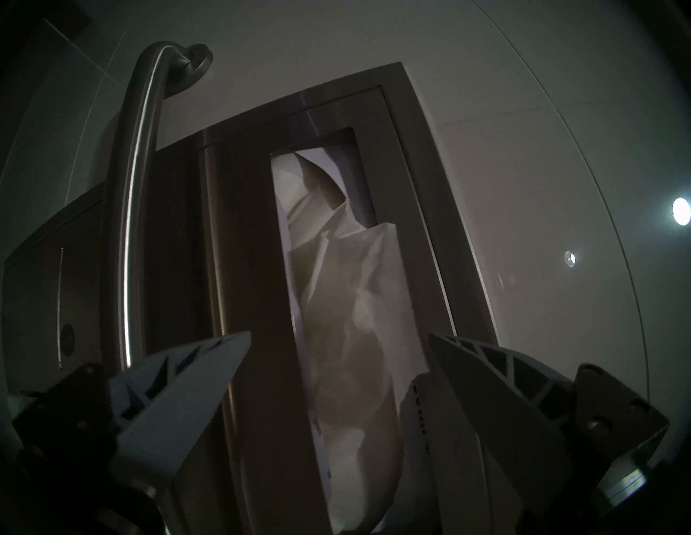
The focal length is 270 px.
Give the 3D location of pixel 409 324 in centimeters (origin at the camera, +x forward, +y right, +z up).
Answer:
(17.4, 4.6, -4.0)

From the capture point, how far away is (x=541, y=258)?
171mm

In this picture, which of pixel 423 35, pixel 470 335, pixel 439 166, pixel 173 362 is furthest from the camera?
pixel 423 35

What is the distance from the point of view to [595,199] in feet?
0.553

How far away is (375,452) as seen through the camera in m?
0.173

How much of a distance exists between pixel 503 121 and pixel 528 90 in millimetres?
49

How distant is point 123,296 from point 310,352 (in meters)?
0.137

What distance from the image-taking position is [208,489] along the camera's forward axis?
17.9 centimetres

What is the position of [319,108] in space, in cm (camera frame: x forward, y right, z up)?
(22.7, -1.9, 14.2)

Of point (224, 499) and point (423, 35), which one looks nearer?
point (224, 499)

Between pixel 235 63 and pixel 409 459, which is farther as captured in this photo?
pixel 235 63

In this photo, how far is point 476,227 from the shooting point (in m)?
0.184

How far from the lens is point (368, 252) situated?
173 millimetres

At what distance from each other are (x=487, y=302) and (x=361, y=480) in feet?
0.508

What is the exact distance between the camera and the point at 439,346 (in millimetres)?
103

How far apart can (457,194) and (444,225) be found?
0.098 feet

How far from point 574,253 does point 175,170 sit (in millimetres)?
359

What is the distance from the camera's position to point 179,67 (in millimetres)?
269

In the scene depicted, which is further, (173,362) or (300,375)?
(300,375)

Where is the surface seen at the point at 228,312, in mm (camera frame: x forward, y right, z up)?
(206, -90, -38)

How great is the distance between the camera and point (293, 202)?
0.217 meters

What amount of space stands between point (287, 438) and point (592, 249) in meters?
0.261

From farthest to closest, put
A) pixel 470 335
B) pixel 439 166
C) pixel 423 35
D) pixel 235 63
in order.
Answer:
pixel 235 63
pixel 423 35
pixel 439 166
pixel 470 335
